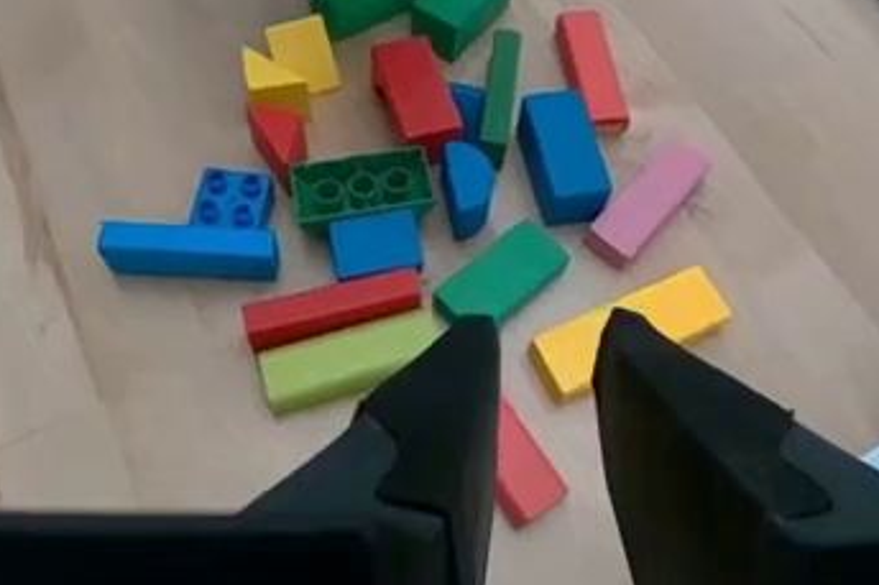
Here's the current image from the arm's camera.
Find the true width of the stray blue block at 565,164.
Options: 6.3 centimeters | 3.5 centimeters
3.5 centimeters
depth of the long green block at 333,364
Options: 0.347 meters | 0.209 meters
0.347 meters
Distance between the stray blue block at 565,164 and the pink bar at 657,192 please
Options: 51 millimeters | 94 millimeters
51 millimeters
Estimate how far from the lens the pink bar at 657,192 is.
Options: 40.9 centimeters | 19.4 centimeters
40.9 centimeters
